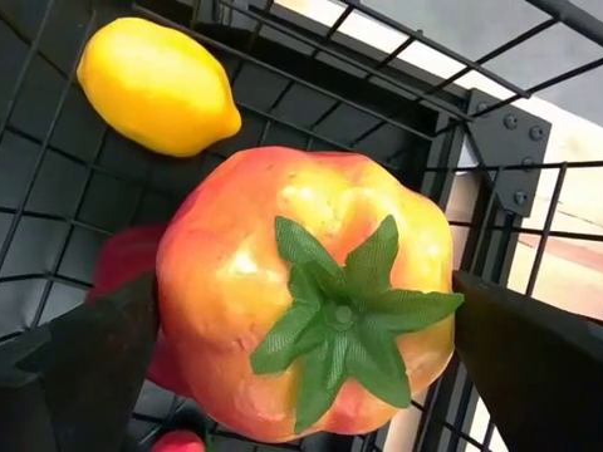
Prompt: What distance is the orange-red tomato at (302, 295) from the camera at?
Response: Approx. 8.8 centimetres.

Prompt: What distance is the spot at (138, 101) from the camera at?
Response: Approx. 16.3 centimetres.

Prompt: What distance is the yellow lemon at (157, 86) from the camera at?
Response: Approx. 16.2 centimetres.

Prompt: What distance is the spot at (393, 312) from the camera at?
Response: Approx. 8.9 centimetres.

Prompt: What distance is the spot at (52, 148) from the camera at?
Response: Approx. 19.0 centimetres.

